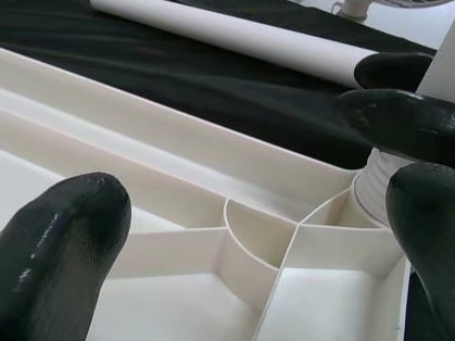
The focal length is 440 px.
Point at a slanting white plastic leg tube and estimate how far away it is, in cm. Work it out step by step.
Location: (321, 58)
Endpoints: (225, 48), (234, 17)
Size in the image = sqrt((234 - 225)^2 + (48 - 17)^2) = 32 px
Actual size: about 3.0 cm
Distance from the camera = focal length * actual size / size in the image = 440 * 3.0 / 32 = 41.2 cm
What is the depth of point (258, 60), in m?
0.41
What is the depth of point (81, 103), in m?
0.29
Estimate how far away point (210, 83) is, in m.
0.36
